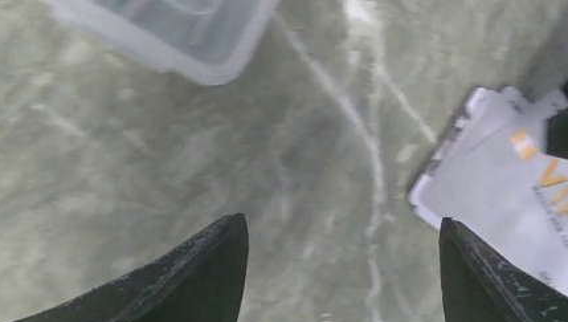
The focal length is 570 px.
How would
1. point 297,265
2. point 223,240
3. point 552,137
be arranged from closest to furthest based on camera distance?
1. point 223,240
2. point 552,137
3. point 297,265

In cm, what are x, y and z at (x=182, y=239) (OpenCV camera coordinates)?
(-3.3, 2.6, 19.6)

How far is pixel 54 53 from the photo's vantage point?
19.0 cm

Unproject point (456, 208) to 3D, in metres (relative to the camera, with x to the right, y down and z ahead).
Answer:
(0.067, 0.018, 0.215)

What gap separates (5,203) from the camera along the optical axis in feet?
0.611

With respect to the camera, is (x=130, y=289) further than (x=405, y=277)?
No

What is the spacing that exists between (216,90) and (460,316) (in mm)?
118

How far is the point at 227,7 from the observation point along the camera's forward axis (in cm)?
17.4

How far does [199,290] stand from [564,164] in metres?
0.177

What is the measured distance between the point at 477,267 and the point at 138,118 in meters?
0.128

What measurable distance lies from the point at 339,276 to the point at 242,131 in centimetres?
6.2

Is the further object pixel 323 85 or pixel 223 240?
pixel 323 85

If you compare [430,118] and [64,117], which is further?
[430,118]

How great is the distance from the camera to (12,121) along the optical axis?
0.187m

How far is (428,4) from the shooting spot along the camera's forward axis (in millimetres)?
215

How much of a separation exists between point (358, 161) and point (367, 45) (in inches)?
1.69

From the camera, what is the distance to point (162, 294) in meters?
0.095

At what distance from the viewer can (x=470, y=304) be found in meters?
0.103

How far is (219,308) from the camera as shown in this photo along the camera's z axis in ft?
0.401

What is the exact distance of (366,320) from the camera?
0.207 meters

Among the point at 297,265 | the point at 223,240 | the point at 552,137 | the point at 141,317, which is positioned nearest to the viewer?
the point at 141,317

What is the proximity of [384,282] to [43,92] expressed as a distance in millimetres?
131

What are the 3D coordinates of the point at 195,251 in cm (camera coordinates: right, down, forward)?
(-1.7, 1.8, 11.8)
